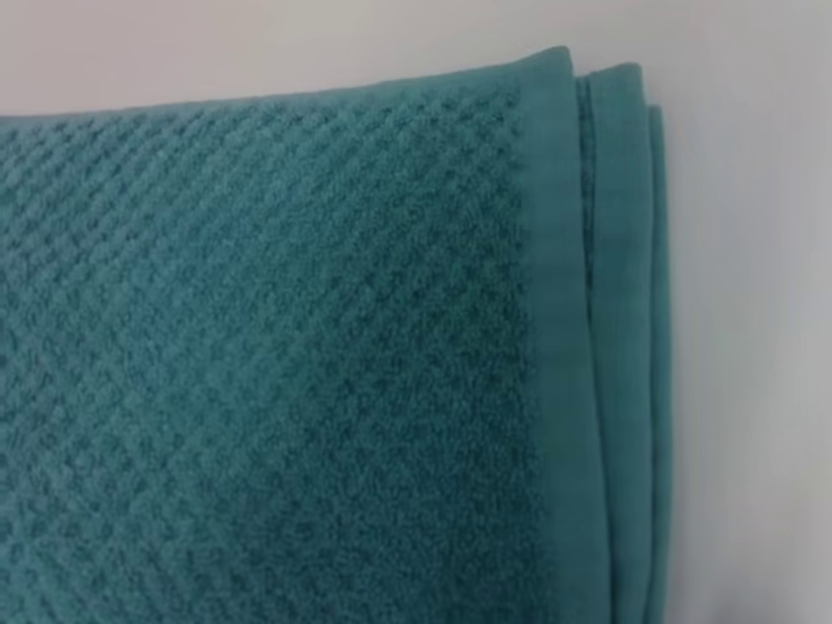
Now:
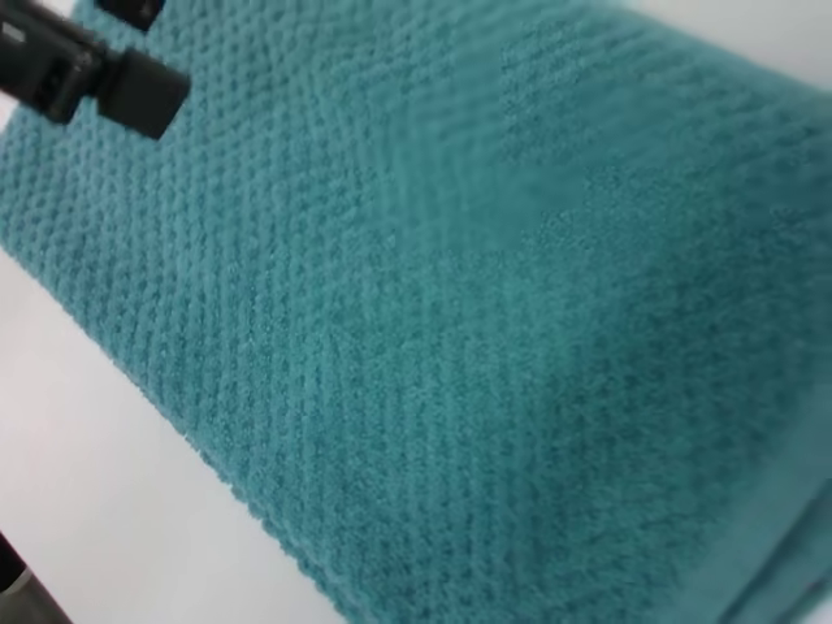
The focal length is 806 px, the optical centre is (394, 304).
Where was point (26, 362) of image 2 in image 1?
out of view
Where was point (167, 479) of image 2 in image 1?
out of view
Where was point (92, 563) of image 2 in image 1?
out of view
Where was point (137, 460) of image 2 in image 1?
out of view
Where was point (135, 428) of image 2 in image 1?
out of view
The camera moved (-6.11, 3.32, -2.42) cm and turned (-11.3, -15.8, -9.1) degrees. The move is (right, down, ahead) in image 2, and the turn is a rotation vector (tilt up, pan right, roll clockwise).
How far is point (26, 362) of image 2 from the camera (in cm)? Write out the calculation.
Match in image 1: out of view, so can't triangulate
Depth ≈ 29.9 cm
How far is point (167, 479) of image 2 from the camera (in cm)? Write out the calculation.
Match in image 1: out of view, so can't triangulate
Depth ≈ 28.2 cm
